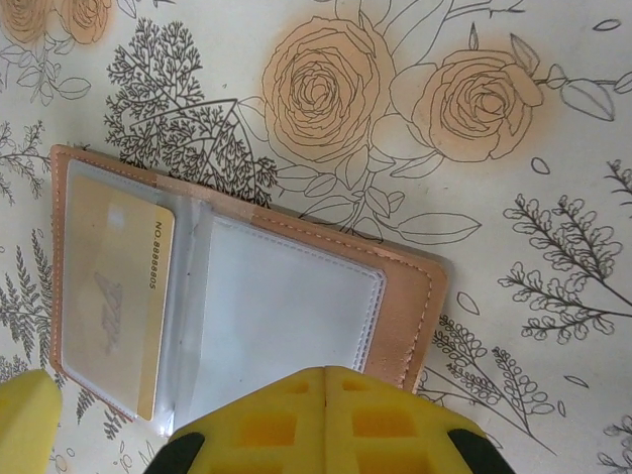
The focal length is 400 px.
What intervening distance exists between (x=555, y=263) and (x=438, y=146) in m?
0.04

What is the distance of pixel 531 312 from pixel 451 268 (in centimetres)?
2.1

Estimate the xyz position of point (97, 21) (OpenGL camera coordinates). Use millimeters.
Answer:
(-81, 80, -146)

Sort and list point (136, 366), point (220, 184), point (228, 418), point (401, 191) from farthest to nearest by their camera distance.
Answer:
point (136, 366) → point (220, 184) → point (401, 191) → point (228, 418)

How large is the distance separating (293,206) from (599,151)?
77 millimetres

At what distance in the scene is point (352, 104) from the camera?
0.11 meters

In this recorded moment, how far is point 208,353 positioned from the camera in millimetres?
136

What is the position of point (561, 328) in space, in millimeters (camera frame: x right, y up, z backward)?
(57, -21, -90)

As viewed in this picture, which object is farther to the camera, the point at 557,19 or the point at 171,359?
the point at 171,359

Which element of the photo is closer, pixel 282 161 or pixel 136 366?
pixel 282 161

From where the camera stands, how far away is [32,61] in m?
0.17

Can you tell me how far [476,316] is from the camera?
99mm

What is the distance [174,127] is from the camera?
136 millimetres

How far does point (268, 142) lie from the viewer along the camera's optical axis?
0.393 feet

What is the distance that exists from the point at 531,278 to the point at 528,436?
0.133ft

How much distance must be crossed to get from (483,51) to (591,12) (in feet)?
0.07

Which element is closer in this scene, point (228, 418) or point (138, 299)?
point (228, 418)

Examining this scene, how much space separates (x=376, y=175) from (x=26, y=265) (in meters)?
0.18

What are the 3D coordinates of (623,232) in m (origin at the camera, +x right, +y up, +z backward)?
(0.066, 0.001, -0.083)

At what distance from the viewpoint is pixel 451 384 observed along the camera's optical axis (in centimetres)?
10.4

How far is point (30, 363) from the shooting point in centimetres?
20.5

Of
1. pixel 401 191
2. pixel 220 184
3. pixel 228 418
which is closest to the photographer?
pixel 228 418

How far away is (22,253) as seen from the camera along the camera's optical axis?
19.3 cm
